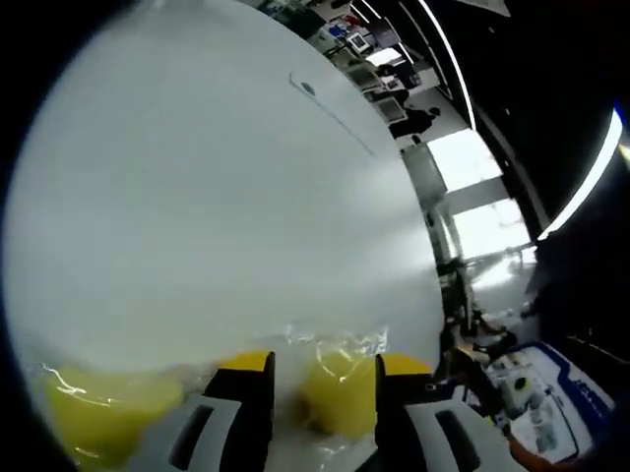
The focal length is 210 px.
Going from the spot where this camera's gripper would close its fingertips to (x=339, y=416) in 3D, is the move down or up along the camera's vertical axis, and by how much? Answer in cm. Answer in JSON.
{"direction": "down", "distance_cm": 6.3}

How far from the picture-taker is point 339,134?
34.0cm

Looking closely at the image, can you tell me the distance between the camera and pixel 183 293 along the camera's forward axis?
9.8cm

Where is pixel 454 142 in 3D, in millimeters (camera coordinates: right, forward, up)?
(3265, 3946, 2919)

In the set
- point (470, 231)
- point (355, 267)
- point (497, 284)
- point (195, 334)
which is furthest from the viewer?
point (470, 231)

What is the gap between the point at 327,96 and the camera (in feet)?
1.219

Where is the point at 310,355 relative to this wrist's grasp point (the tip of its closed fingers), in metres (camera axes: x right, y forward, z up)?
(-0.010, 0.034, -0.031)

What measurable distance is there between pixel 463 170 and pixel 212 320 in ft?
17.863

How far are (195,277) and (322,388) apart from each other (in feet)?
0.375

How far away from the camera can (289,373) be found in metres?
0.138

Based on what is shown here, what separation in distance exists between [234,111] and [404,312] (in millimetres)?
384

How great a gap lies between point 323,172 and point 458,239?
4.703 m

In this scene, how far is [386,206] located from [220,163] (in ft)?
1.145

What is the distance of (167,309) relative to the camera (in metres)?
0.087

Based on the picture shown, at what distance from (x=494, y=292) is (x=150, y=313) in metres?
4.737

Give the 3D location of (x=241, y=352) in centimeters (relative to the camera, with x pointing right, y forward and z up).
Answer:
(-5.3, 11.5, -6.1)

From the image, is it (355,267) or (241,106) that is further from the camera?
(355,267)

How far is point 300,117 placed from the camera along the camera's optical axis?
0.251 m

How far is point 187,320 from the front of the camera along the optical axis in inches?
3.74

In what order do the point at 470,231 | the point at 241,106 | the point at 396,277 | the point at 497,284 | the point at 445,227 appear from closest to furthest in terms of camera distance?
the point at 241,106, the point at 396,277, the point at 445,227, the point at 497,284, the point at 470,231

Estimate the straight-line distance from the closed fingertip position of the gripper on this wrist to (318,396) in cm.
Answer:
5.1

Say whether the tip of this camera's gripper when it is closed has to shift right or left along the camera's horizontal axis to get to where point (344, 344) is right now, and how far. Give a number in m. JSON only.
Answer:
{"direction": "right", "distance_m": 0.021}

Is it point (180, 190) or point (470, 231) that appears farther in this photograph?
point (470, 231)

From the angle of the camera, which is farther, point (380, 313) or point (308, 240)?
point (380, 313)

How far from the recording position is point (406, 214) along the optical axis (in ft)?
1.767

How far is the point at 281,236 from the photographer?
0.555 ft

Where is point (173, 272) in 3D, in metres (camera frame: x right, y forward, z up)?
(-0.087, 0.096, -0.009)
